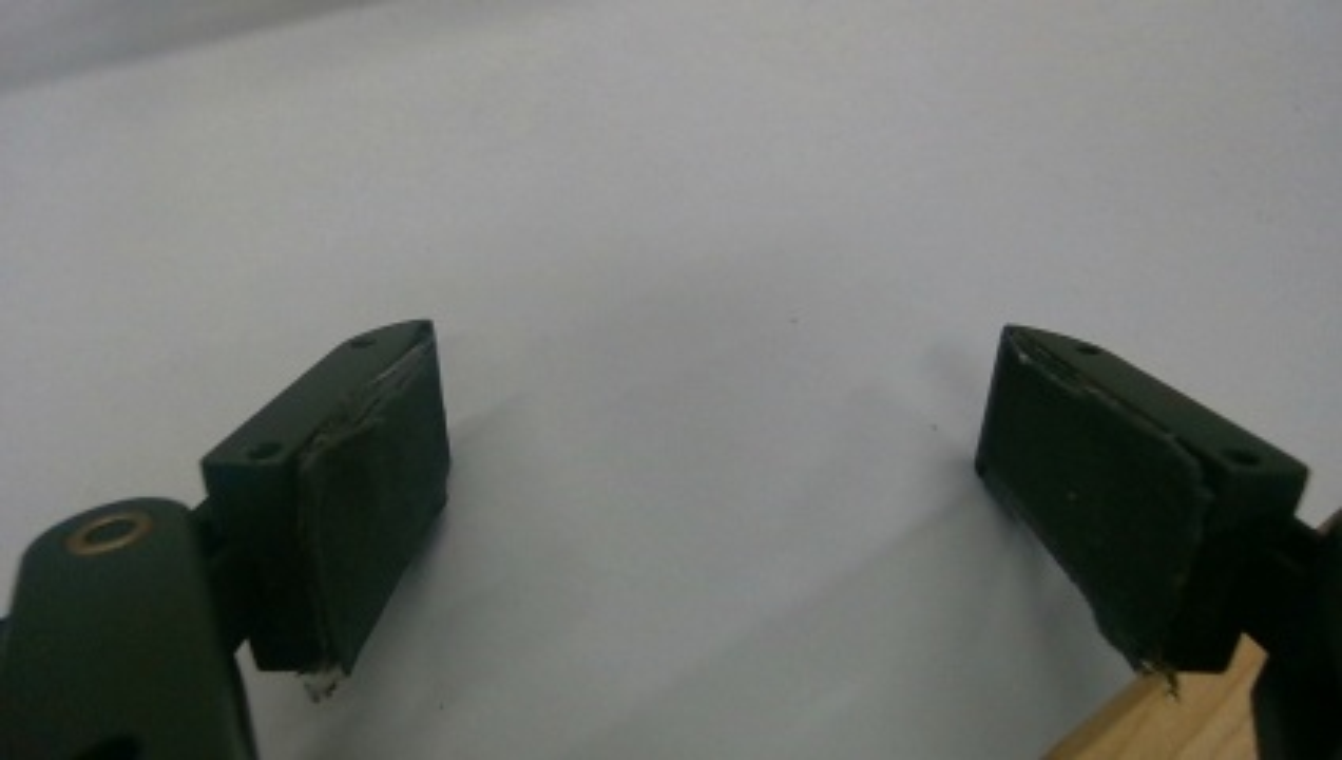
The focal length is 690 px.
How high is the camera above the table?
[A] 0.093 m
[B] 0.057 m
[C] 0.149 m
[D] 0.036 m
A
